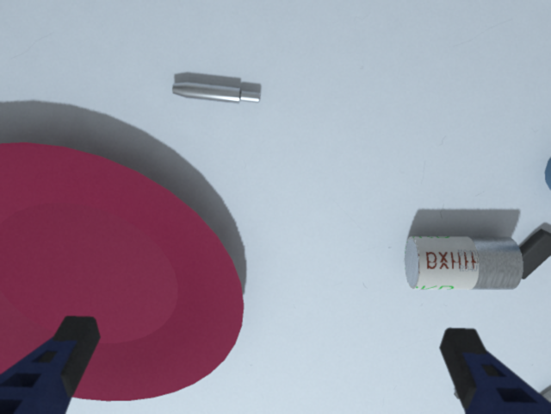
Which one's nearer to the gripper jaws — the plug seen at (535,251) or the plug seen at (214,92)?

plug seen at (214,92)

how far ahead of the gripper tips is the battery along its axis
[m]

0.116

With 0.3 m more along my pointing direction, would I still be short of the plate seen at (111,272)? (Y/N)

N

left/right distance from the fingertips to the plate
[m] Count left as positive.

0.115

The battery, left of the hand or right of it?

right

